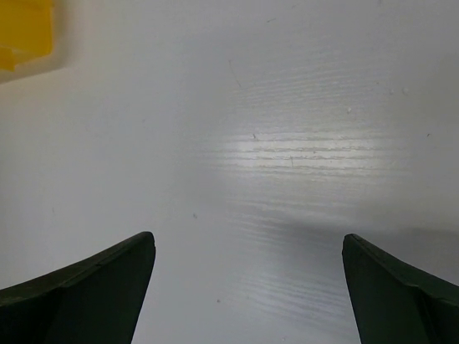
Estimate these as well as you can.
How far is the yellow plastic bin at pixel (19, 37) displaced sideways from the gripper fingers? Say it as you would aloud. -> One hundred ninety-eight millimetres to the left
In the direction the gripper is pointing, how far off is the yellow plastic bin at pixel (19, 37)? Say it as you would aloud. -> One hundred ninety-seven millimetres
